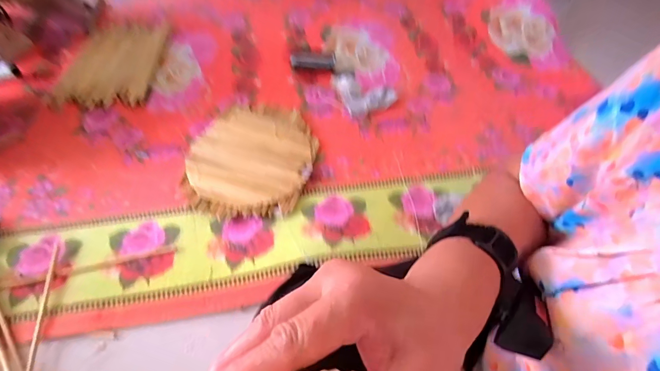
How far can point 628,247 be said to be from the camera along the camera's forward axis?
20.7 cm

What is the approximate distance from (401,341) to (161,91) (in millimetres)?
1183

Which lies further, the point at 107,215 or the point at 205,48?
the point at 205,48

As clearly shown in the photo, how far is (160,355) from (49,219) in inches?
18.17

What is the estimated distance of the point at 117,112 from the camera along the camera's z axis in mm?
1029

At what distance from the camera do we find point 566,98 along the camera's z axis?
44.24 inches

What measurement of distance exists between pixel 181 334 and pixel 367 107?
75.3 centimetres

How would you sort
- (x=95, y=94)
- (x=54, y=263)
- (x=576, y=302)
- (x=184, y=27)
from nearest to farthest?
1. (x=576, y=302)
2. (x=54, y=263)
3. (x=95, y=94)
4. (x=184, y=27)

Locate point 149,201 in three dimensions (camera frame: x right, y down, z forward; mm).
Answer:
(-453, 41, 869)

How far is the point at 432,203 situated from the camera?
0.869 metres

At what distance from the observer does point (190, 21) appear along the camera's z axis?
1.322 metres

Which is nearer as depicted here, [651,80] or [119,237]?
[651,80]

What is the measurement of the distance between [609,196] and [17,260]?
1058 millimetres

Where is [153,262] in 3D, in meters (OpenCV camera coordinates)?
(-0.399, 0.175, 0.782)

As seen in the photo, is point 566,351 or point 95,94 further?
point 95,94

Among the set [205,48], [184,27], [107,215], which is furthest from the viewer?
[184,27]

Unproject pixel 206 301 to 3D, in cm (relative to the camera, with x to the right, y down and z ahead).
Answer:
(-26.1, 24.4, 72.8)

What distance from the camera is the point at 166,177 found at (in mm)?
896

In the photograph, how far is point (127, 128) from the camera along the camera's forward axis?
101.9 centimetres

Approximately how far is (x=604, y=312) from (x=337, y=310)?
6.70 inches

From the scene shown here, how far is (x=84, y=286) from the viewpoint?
2.415 ft

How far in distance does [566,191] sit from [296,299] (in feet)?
0.734

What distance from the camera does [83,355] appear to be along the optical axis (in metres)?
0.672
